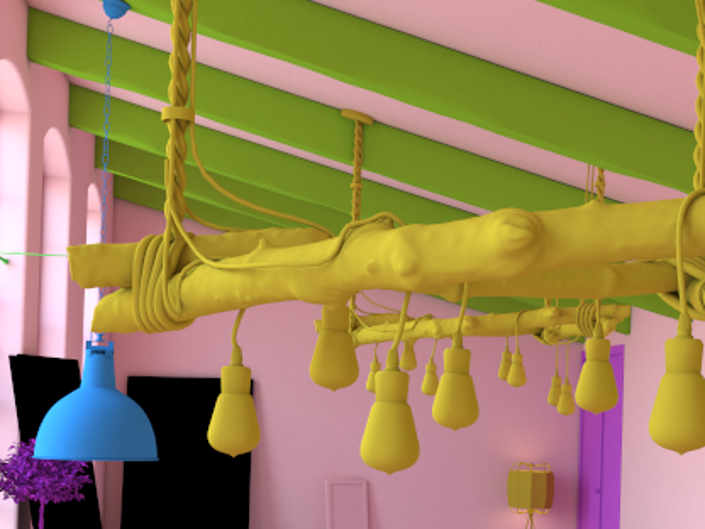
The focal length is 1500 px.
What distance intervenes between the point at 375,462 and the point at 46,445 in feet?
13.6

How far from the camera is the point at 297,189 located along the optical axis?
10.8m

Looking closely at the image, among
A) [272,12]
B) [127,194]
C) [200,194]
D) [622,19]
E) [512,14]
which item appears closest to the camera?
[622,19]

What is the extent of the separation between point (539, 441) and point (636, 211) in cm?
1235

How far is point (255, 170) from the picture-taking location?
10.8 meters

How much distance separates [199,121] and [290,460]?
4616 millimetres

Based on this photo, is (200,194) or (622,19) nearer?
(622,19)

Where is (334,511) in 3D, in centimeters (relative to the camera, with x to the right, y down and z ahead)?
(-17, 231, 1407)

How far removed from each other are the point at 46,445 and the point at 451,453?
8.30 meters

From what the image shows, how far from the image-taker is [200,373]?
1428 centimetres

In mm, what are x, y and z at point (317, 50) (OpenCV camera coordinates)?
(-145, -939, 6782)

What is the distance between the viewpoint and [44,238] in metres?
11.0

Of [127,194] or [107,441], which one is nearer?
[107,441]

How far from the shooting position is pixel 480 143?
853 centimetres

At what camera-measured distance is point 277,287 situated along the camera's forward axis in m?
2.75

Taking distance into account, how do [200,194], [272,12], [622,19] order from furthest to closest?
[200,194] → [272,12] → [622,19]

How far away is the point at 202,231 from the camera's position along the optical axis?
47.3ft

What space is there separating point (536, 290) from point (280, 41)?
3663 mm

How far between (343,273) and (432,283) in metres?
0.20

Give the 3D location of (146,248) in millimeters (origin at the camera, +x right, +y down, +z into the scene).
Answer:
(-413, -30, 3119)

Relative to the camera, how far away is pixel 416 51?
22.3 feet

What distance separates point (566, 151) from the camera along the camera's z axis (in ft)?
22.5
